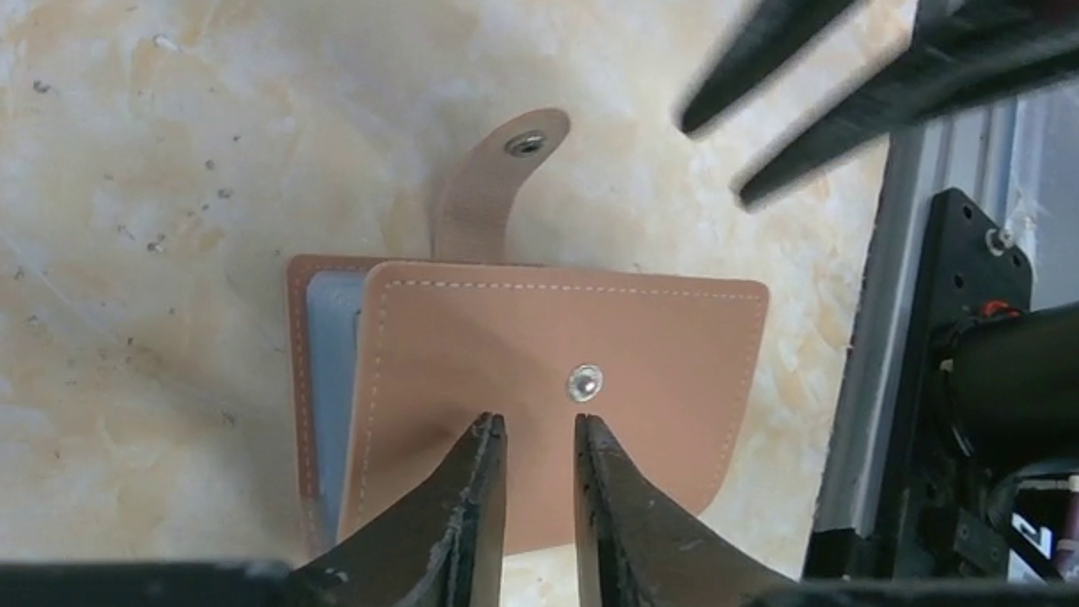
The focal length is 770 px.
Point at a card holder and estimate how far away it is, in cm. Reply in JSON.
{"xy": [433, 343], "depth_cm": 15.1}
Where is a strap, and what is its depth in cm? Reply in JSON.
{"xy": [471, 219], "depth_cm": 21.9}
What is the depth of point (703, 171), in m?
0.279
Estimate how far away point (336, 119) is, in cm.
20.4
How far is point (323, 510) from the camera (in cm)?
17.8
